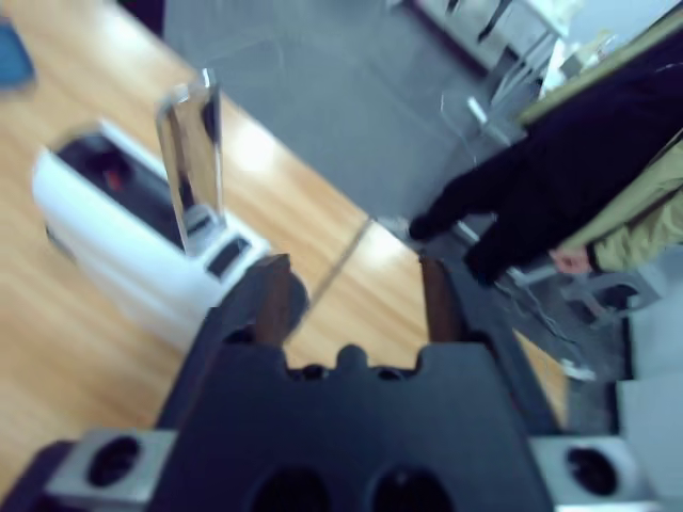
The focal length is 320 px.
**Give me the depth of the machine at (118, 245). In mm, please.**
278 millimeters.

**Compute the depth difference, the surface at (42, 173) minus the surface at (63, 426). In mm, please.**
-88 millimeters.

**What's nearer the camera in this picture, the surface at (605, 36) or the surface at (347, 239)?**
The surface at (347, 239).

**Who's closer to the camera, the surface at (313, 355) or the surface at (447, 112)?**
The surface at (313, 355).

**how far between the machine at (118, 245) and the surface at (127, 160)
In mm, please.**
80 millimeters.

